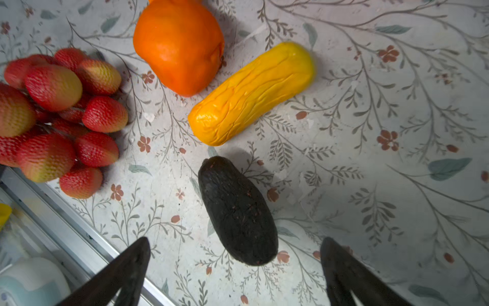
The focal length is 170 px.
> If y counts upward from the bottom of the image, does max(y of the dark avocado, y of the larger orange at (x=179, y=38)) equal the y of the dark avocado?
No.
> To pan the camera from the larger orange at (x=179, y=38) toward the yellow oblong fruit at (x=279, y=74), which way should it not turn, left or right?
Left.
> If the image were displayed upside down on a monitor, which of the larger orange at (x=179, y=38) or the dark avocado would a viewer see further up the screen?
The dark avocado.
